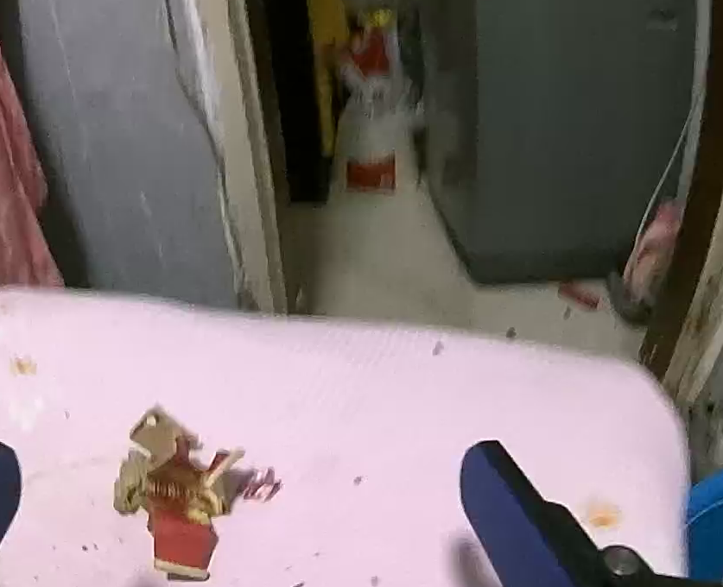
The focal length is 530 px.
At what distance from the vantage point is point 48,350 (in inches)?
9.60

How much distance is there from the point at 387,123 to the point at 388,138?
4.6cm

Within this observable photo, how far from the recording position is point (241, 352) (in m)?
0.25

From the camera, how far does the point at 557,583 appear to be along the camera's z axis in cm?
7.3

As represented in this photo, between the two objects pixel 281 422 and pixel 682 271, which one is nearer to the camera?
pixel 281 422

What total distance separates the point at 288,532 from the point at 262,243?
53.9 cm

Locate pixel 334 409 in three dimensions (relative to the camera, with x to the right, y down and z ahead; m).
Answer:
(-0.010, 0.047, 0.213)

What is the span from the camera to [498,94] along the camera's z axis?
88.6 cm

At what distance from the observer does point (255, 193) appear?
2.080ft

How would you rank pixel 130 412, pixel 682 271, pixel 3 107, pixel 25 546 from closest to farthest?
1. pixel 25 546
2. pixel 130 412
3. pixel 3 107
4. pixel 682 271

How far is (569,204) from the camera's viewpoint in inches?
39.99

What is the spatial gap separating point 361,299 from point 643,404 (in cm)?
93.8

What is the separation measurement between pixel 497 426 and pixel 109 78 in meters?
0.56

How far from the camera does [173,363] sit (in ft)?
0.79

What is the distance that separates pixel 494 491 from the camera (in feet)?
0.33

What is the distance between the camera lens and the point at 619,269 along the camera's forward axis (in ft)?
3.62

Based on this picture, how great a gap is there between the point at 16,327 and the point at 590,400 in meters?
0.30

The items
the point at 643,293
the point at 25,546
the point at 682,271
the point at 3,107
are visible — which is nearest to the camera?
the point at 25,546

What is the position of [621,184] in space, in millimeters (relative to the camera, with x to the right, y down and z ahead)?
(546, -217, 985)

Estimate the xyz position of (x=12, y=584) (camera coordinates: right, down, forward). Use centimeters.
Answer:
(-12.0, 10.9, 14.0)

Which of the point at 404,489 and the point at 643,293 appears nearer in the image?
the point at 404,489

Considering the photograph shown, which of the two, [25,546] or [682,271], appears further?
[682,271]

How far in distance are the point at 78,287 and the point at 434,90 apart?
0.95m
